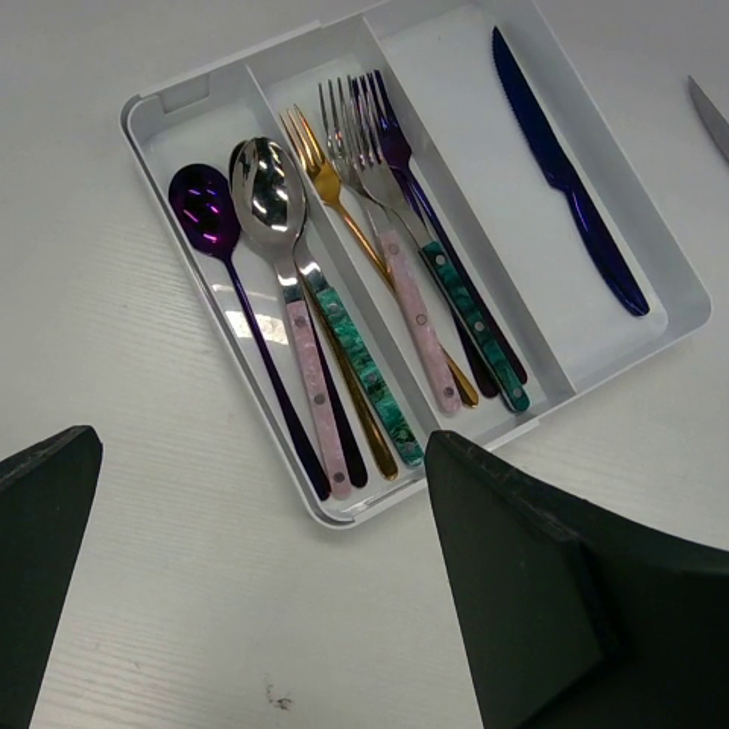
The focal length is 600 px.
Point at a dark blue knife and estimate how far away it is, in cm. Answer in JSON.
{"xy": [564, 183], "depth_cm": 38.1}
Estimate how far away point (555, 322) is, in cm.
36.9
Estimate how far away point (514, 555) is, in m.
0.10
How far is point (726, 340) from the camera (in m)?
0.38
